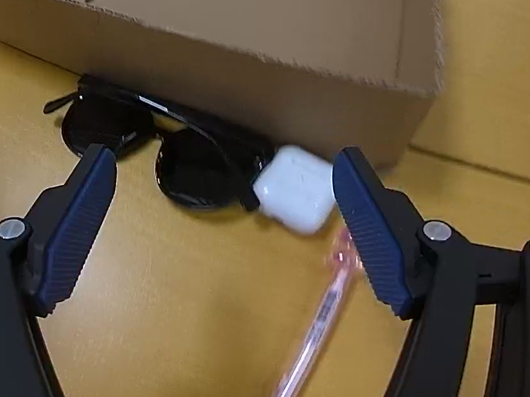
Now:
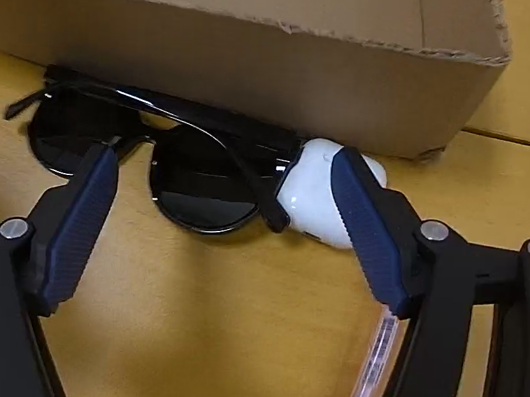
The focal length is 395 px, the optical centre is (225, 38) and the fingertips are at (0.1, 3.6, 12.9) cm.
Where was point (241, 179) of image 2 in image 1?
[227, 173]
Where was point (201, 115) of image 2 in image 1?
[202, 121]
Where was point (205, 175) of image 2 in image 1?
[200, 168]
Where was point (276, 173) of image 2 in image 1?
[253, 169]
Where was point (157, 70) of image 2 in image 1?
[171, 84]
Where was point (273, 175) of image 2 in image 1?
[251, 171]
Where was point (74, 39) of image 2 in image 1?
[104, 55]
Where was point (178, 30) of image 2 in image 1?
[193, 54]
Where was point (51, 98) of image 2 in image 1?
[82, 100]
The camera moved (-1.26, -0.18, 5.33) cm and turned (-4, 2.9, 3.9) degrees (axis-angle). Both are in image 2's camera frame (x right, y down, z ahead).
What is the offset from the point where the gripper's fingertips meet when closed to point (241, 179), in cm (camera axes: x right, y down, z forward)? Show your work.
In image 1: (227, 173)
Lens distortion: small
With the camera's turn undone = (227, 173) rotated by (4, -2.9, -3.9) degrees = (215, 143)
Parallax in y = 143 − 179 = -36 px
Pixels from centre = 143 − 38 = 105 px
Depth = (focal length × move down − pixels from centre × move ahead) ÷ parallax = (395 × (-0.18) − 105 × 5.33) ÷ (-36) = (-71.1 − 559.65) ÷ (-36) = -630.75 ÷ (-36) = 17.5 cm
Right of the camera ≈ 0.8 cm
Down from the camera ≈ 6.6 cm
From the fingertips = (right, down, depth) − fingertips = (0.8, 6.6, 17.5) − (0.1, 3.6, 12.9) = (0.7, 3.0, 4.6) cm
Would closing now pinch that exact spot? no
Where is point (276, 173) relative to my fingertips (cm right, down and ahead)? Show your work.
In image 1: (253, 169)
Lens distortion: small
With the camera's turn undone = (253, 169) rotated by (4, -2.9, -3.9) degrees = (240, 137)
Parallax in x = 240 − 276 = -36 px
Pixels from centre = 240 − 225 = 15 px
Depth = (focal length × move right − pixels from centre × move ahead) ÷ parallax = (395 × (-1.26) − 15 × 5.33) ÷ (-36) = (-497.7 − 79.95) ÷ (-36) = -577.65 ÷ (-36) = 16.0 cm
Right of the camera ≈ 2.2 cm
Down from the camera ≈ 5.8 cm
From the fingertips = (right, down, depth) − fingertips = (2.2, 5.8, 16.0) − (0.1, 3.6, 12.9) = (2.1, 2.2, 3.1) cm
Would closing now pinch that exact spot? no
